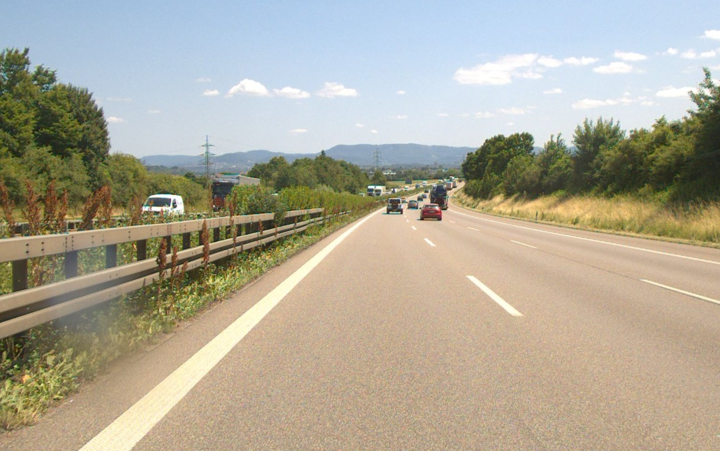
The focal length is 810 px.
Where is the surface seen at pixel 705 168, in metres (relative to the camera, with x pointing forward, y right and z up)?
(48.24, 20.87, 3.27)

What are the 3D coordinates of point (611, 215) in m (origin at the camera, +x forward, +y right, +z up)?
(56.68, 17.74, 0.67)

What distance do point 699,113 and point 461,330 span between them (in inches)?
1713

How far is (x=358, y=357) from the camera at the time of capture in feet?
26.8

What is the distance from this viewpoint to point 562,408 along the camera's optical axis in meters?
6.16

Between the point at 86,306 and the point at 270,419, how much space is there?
3066mm

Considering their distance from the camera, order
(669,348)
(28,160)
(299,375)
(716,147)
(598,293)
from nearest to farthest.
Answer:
(299,375)
(669,348)
(598,293)
(716,147)
(28,160)

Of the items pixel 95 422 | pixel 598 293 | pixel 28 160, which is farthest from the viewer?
pixel 28 160

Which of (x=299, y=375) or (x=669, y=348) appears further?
(x=669, y=348)

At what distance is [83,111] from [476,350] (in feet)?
229

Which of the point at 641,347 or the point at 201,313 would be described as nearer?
the point at 641,347

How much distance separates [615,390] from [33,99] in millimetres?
65847

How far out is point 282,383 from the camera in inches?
275

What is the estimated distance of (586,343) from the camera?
9.06m

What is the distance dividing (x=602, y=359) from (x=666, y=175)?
52745mm

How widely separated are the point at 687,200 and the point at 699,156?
263 cm

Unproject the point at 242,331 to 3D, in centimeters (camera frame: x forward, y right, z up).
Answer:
(974, -139, -119)

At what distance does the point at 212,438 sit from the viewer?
536cm

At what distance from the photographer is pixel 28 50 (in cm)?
6417

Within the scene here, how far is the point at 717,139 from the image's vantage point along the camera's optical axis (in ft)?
155

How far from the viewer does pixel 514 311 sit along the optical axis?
38.5ft

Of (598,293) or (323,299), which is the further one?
(598,293)

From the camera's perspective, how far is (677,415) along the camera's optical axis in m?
5.95
